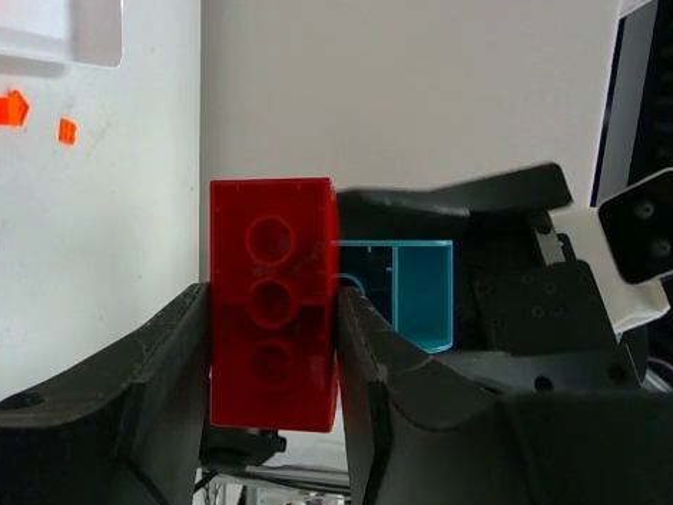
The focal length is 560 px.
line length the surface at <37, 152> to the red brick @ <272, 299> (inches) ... 11.4
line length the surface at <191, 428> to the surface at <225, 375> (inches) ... 1.2
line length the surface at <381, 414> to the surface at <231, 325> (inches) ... 2.8
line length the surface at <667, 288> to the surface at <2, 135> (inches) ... 14.1
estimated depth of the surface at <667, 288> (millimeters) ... 254
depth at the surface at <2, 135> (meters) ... 0.315
